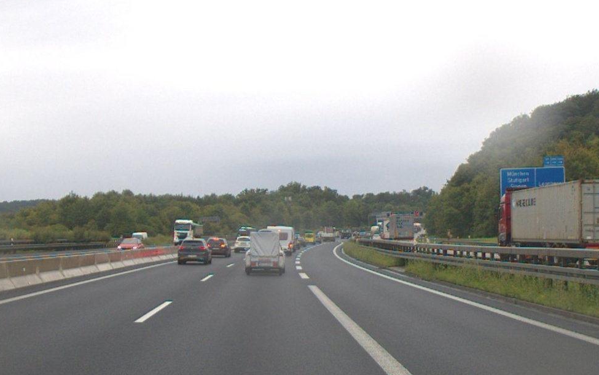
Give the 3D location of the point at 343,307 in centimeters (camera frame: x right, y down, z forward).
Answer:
(100, 261, 2253)

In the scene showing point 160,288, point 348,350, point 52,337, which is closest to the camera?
point 348,350

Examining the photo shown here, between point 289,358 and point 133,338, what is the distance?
331 centimetres

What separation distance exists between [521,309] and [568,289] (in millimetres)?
1868

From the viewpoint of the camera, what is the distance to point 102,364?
12.1 meters

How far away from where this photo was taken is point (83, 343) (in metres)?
14.8

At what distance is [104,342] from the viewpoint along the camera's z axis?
48.8ft

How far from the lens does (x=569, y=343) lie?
49.2ft

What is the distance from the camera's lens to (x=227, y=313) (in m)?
20.2

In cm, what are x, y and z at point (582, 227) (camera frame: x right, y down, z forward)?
(1195, 163, 4201)

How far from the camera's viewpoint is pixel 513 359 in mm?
12778

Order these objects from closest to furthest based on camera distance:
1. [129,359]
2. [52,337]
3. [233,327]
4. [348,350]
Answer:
[129,359] → [348,350] → [52,337] → [233,327]

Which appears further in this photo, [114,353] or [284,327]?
[284,327]

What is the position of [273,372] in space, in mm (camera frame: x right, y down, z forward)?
(-297, 2044, 11455)

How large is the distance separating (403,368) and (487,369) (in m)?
1.00

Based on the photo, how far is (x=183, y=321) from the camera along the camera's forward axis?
1857 centimetres

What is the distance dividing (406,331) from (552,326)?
2.99 metres

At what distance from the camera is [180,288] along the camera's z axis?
30020 millimetres

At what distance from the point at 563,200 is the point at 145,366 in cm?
3539

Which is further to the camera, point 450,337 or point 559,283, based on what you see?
point 559,283

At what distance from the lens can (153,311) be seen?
68.1 feet

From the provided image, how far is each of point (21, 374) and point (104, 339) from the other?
3.83 m

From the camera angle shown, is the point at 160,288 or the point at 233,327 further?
the point at 160,288
